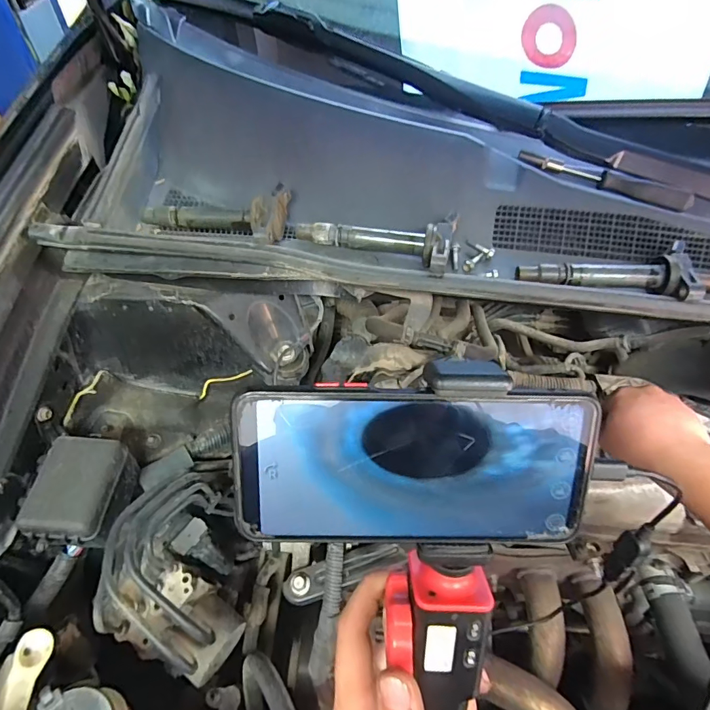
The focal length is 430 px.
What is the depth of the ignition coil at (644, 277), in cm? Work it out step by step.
Opposite edges: (516, 268), (709, 292)
Physical size across the line of sight ≈ 19.6 cm
Size in the image = √((709 − 516)² + (292 − 268)²) = 194 px
Depth = focal length × physical size / size in the image = 430 × 19.6 / 194 = 43.4 cm
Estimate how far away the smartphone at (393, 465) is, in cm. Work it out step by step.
Opposite edges: (232, 465), (590, 465)
Physical size across the line of sight ≈ 16.0 cm
Size in the image = 590 − 232 = 358 px
Depth = focal length × physical size / size in the image = 430 × 16.0 / 358 = 19.2 cm
